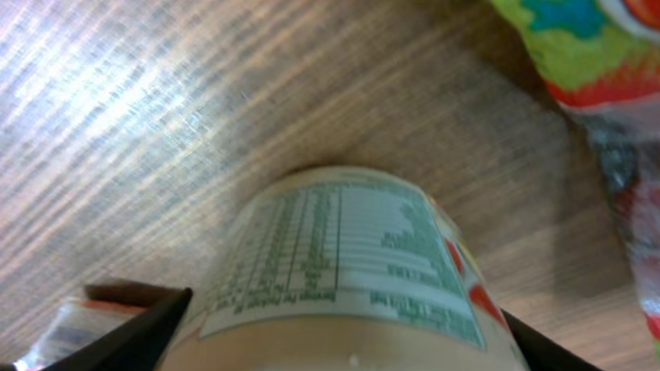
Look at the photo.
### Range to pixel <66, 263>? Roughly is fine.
0.11 meters

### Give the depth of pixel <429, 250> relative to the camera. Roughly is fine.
0.07 meters

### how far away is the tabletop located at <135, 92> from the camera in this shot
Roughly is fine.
0.08 meters

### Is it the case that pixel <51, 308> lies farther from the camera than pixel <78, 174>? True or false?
True

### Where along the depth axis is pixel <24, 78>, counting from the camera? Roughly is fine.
0.08 meters

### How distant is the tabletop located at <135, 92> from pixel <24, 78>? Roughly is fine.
0.03 meters

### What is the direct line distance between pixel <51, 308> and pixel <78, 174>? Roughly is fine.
0.06 meters

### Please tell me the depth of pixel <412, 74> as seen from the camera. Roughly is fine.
0.08 meters

